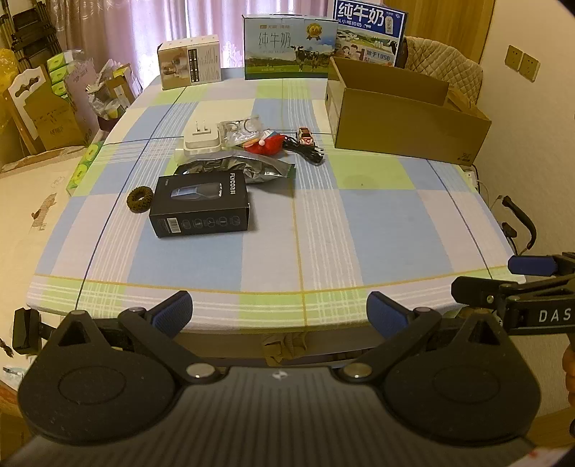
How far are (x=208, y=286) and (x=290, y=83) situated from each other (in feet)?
2.106

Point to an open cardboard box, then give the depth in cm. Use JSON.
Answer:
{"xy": [406, 119], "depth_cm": 42.2}

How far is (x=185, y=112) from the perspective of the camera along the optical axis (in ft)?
1.869

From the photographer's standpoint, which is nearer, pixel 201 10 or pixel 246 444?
pixel 246 444

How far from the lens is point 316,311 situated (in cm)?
28.6

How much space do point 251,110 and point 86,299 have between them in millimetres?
512

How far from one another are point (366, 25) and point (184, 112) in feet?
1.926

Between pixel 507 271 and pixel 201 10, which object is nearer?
pixel 507 271

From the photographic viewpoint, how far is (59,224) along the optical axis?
1.136 ft

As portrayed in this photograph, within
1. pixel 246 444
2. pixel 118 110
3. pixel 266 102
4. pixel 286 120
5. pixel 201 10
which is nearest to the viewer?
pixel 246 444

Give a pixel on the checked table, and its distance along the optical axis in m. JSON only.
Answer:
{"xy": [359, 223], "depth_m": 0.372}

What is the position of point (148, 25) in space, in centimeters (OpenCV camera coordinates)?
(-80.6, -124.4, 112.9)

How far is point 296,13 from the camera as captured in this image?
3.897ft

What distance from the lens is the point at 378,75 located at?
541 mm

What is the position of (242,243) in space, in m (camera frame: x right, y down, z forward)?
(-0.050, 0.017, 0.343)

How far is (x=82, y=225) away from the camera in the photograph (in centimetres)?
34.9

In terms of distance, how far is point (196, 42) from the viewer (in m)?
0.595

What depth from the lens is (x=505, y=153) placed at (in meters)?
0.720

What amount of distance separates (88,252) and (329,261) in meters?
0.340

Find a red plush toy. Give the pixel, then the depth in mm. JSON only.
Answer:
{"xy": [264, 144], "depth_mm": 427}

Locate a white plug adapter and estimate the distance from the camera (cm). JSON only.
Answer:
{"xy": [201, 140], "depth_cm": 39.2}

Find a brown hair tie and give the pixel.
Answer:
(140,199)

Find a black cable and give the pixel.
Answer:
[306,151]
